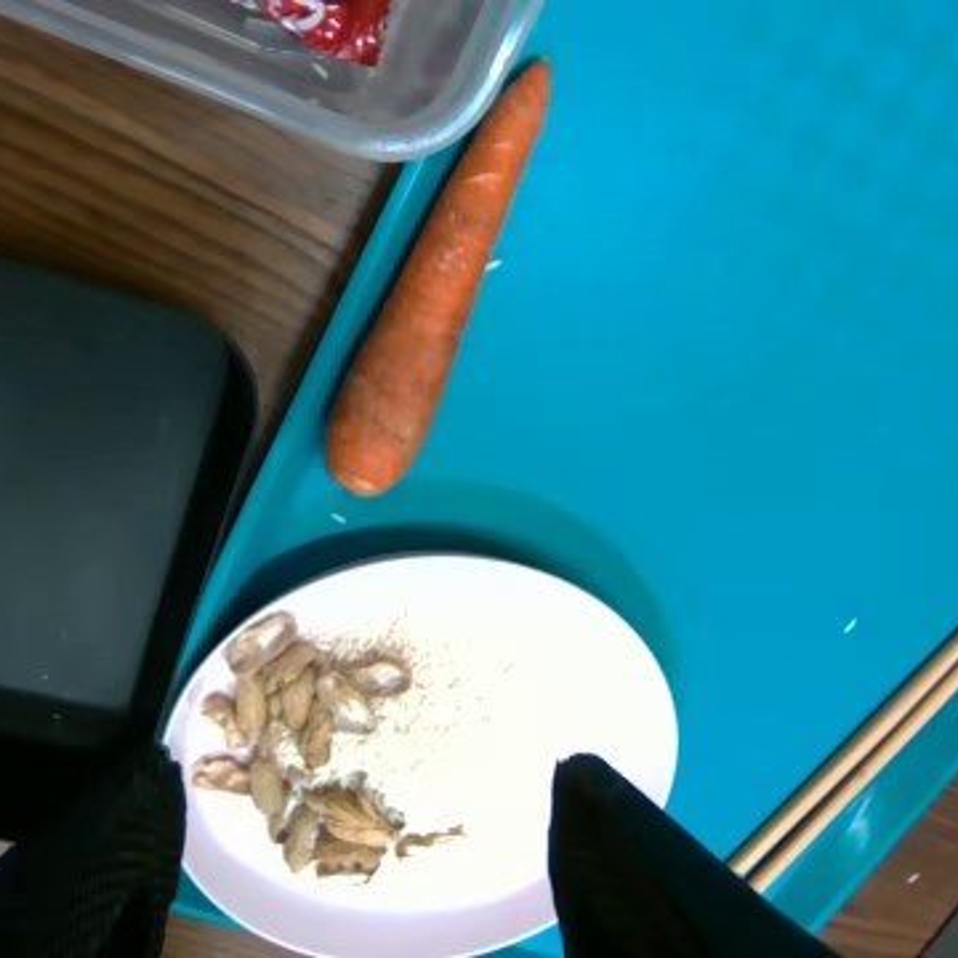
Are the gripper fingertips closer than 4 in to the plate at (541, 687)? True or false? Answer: False
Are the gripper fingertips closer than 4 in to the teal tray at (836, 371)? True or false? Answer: False
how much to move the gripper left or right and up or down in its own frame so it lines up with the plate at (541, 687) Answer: Right 2.4 in; down 5.2 in
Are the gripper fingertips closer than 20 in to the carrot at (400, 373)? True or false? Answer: True
